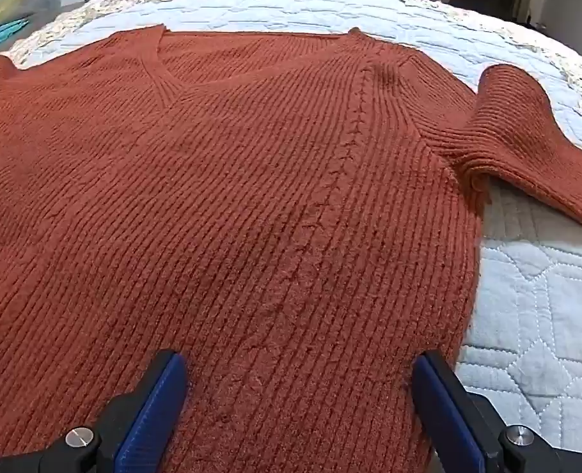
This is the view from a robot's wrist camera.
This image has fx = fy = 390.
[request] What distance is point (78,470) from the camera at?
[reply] 6 centimetres
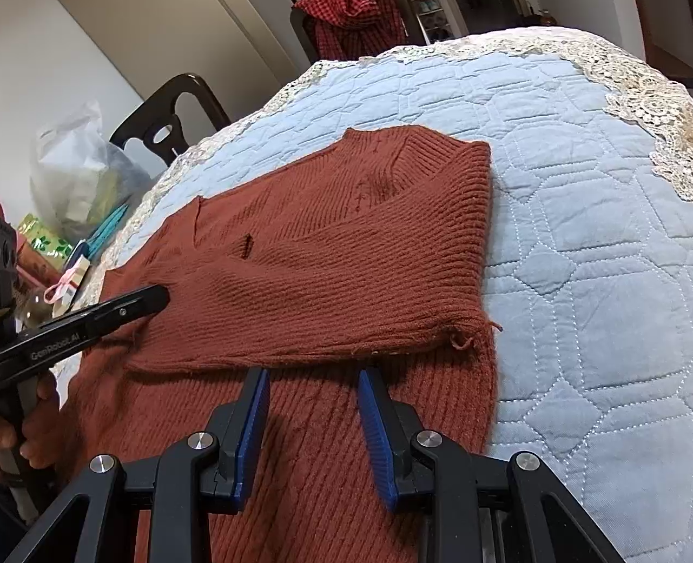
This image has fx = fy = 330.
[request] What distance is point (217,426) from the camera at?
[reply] 8 centimetres
